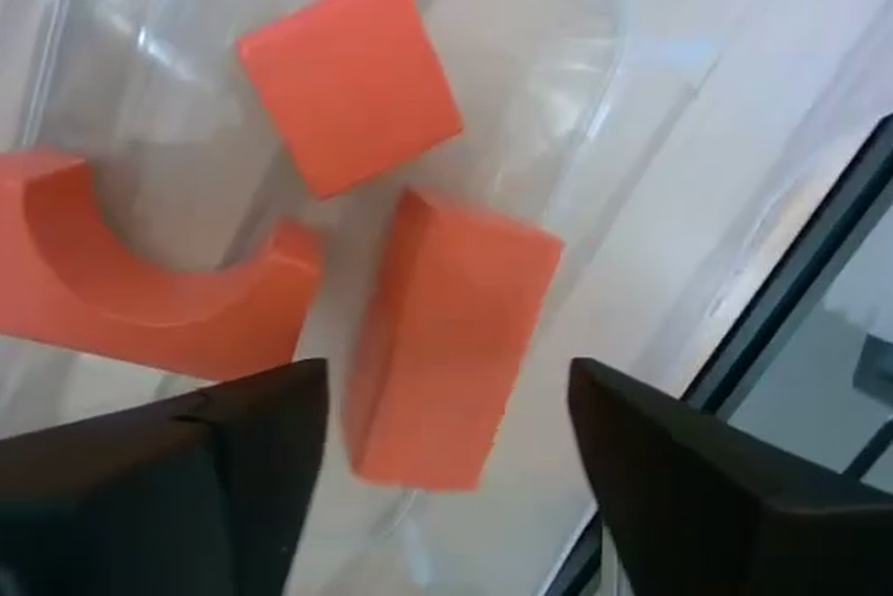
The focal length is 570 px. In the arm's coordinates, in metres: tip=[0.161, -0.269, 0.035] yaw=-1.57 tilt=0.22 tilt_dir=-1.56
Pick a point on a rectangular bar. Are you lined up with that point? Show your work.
Rectangular bar: at (449, 338)
Where the gripper would land: (435, 360)
Offset right in the picture ≈ 0.003 m
Offset up in the picture ≈ 0.005 m
Picture right, in the arm's axes = (cos(yaw), sin(yaw)) = (cos(-1.57), sin(-1.57)) = (0.001, -1.000)
Picture up, in the arm's axes = (-sin(yaw), cos(yaw)) = (1.000, 0.001)
Move = offset right × picture right + offset up × picture up = 0.003 × (0.001, -1.000) + 0.005 × (1.000, 0.001) = (0.005, -0.003) m
Target = tip + move = (0.161, -0.269) + (0.005, -0.003) = (0.166, -0.272) m
Length of the move = √(0.005² + (-0.003)²) = 0.006 m
Lined up (within 0.02 m)? 0.006 < 0.02, so yes
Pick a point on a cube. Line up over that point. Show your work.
Cube: at (350, 82)
Where the gripper would land: (435, 360)
Offset right in the picture ≈ -0.016 m
Offset up in the picture ≈ 0.056 m
Picture right, in the arm's axes = (cos(yaw), sin(yaw)) = (cos(-1.57), sin(-1.57)) = (0.001, -1.000)
Picture up, in the arm's axes = (-sin(yaw), cos(yaw)) = (1.000, 0.001)
Move = offset right × picture right + offset up × picture up = -0.016 × (0.001, -1.000) + 0.056 × (1.000, 0.001) = (0.056, 0.016) m
Target = tip + move = (0.161, -0.269) + (0.056, 0.016) = (0.217, -0.253) m
Length of the move = √(0.056² + 0.016²) = 0.058 m
Lined up before moving (within 0.02 m)? 0.058 ≥ 0.02, so no
